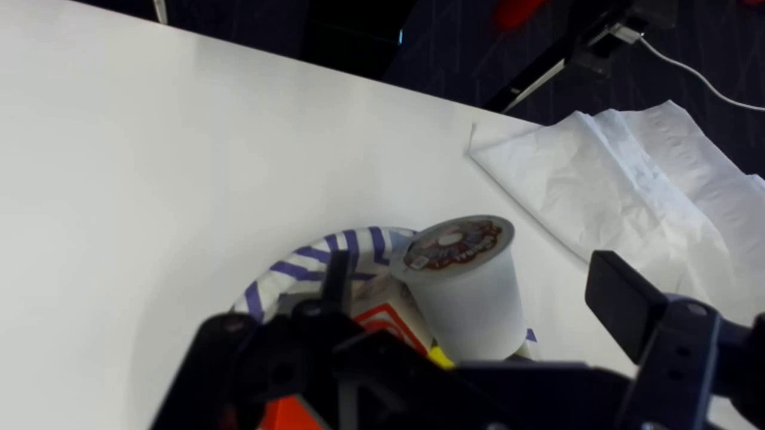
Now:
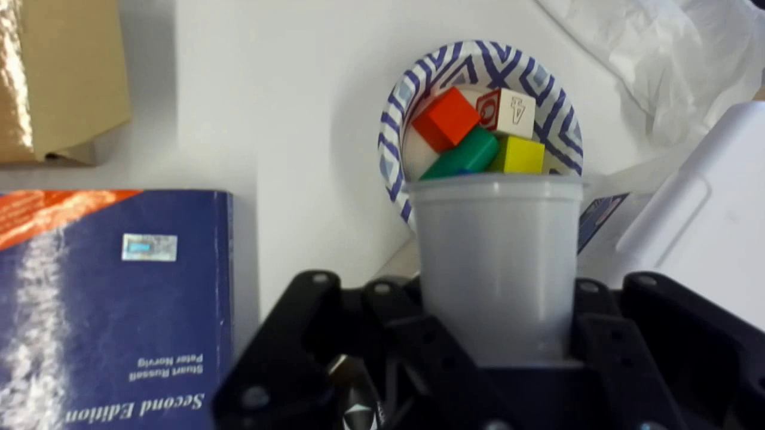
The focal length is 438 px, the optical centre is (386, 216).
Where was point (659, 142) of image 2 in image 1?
hidden
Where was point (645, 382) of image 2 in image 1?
on the gripper
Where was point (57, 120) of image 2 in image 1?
out of view
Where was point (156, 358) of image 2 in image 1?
out of view
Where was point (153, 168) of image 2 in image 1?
out of view
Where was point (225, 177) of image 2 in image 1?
out of view
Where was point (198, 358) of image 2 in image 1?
out of view
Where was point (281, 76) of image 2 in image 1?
[89, 317]
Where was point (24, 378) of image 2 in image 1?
out of view
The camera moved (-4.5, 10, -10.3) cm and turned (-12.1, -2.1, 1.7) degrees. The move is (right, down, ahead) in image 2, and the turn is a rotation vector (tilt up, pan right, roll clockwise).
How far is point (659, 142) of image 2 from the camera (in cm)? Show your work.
In image 1: hidden, so can't triangulate
Depth by eye ≈ 37.1 cm
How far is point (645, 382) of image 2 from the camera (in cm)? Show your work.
In image 1: it moves with the camera, so can't triangulate
Depth by eye ≈ 8.1 cm
